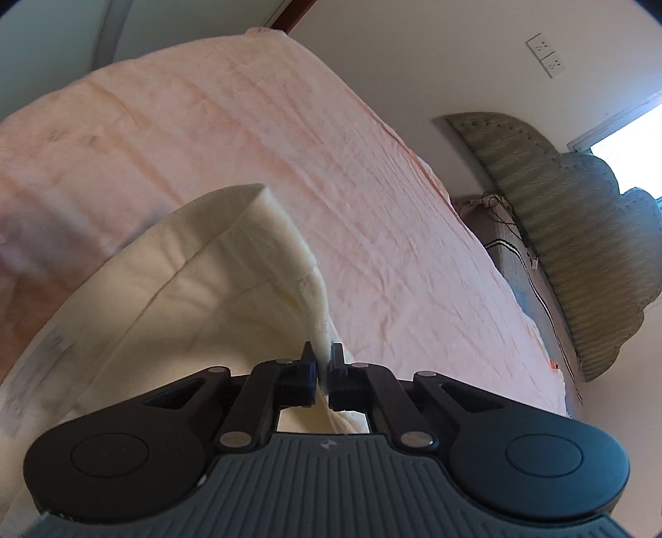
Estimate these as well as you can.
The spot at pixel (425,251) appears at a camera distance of three hundred ninety-five millimetres.
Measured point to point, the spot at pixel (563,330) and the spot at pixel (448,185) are one thousand ninety-three millimetres apart.
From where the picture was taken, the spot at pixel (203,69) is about two hundred thirty-six millimetres away.
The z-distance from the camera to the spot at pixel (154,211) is one hundred seventy-two millimetres.
